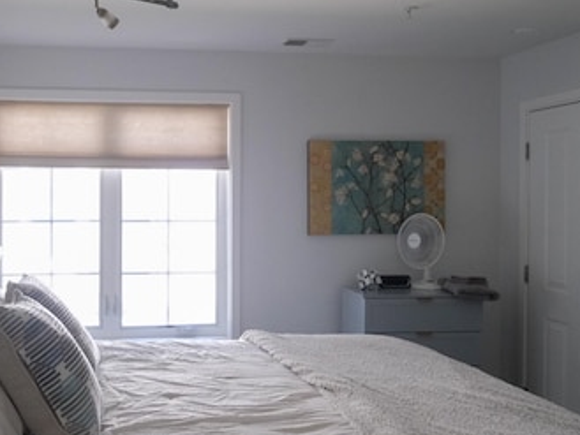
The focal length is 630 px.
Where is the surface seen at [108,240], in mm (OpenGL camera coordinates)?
(-1144, -145, -3821)

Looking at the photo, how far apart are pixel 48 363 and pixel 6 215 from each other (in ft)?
8.20

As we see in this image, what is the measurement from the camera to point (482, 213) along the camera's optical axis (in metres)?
4.41

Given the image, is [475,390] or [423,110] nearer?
[475,390]

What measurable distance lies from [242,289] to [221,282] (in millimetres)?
161

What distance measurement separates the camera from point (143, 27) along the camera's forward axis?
10.9 ft

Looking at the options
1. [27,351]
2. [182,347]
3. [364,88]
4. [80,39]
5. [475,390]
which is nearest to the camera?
[27,351]

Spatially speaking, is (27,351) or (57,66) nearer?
(27,351)

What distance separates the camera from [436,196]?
429cm

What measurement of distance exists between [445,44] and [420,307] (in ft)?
5.22

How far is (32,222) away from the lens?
146 inches

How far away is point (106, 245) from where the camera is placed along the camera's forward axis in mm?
3818

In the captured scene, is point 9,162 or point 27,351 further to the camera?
point 9,162

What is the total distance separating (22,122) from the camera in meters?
3.64

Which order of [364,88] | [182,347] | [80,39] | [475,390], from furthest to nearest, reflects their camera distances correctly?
1. [364,88]
2. [80,39]
3. [182,347]
4. [475,390]

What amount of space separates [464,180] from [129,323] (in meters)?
2.40

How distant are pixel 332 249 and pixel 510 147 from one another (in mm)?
1340

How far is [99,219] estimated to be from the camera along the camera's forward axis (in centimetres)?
381

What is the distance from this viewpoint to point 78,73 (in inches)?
146

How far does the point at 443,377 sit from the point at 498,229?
226 centimetres

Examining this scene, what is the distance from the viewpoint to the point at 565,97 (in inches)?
152

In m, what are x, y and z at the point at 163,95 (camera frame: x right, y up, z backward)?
(-0.79, 0.76, -3.83)

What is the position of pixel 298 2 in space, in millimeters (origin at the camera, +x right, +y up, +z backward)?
(33, 1023, -3015)
